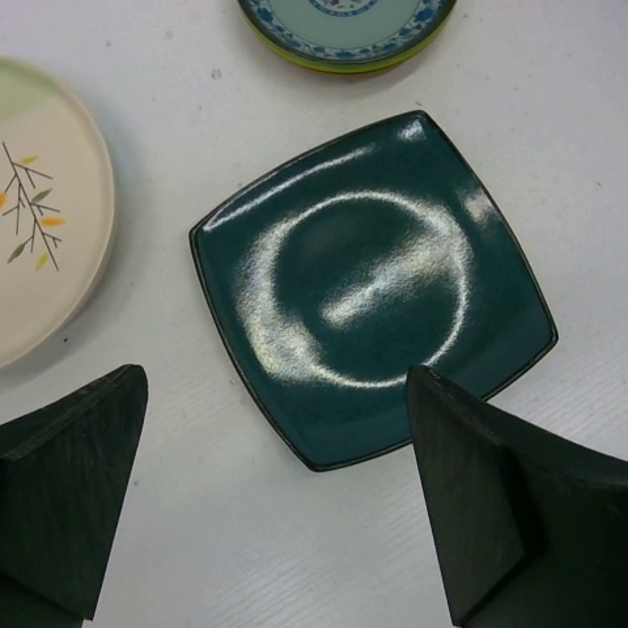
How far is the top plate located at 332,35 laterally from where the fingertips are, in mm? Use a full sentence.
The lateral offset of the top plate located at 332,35 from the gripper fingertips is 31 millimeters to the right.
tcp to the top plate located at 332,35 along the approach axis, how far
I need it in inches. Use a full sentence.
For the fingertips to be even with the top plate located at 332,35, the arm must advance 10.7 inches.
